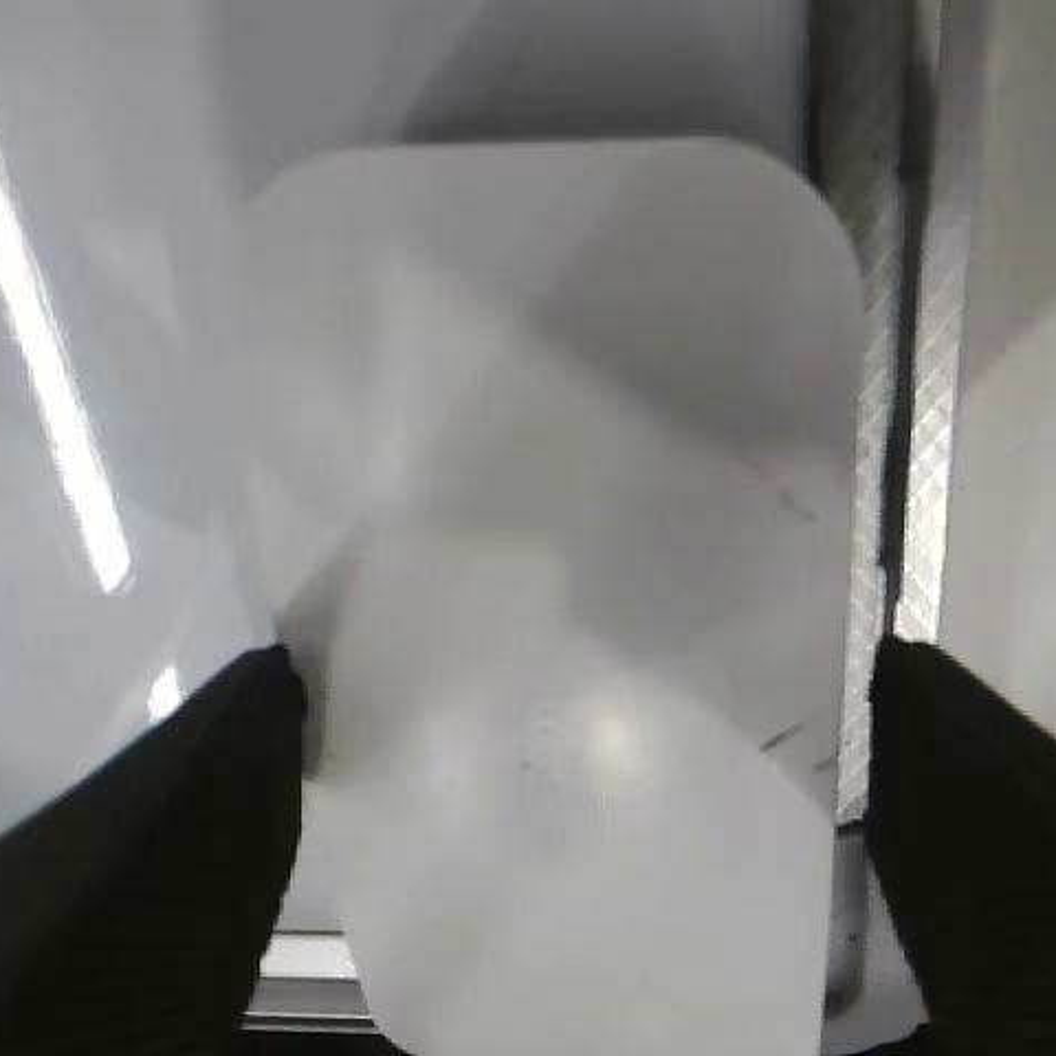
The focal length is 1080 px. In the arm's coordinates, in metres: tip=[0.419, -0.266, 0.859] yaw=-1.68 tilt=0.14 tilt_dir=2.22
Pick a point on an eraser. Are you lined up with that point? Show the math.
Eraser: pixel (559, 592)
Where the gripper would land: (577, 714)
Offset right in the picture ≈ -0.002 m
Offset up in the picture ≈ 0.019 m
Picture right, in the arm's axes = (cos(yaw), sin(yaw)) = (cos(-1.68), sin(-1.68)) = (-0.109, -0.994)
Picture up, in the arm's axes = (-sin(yaw), cos(yaw)) = (0.994, -0.109)
Move = offset right · picture right + offset up · picture up = -0.002 · (-0.109, -0.994) + 0.019 · (0.994, -0.109) = (0.019, 0.000) m
Target = tip + move = (0.419, -0.266) + (0.019, 0.000) = (0.438, -0.266) m
Length of the move = √(0.019² + 0.000²) = 0.019 m
Lined up (within 0.02 m)? 0.019 < 0.02, so yes
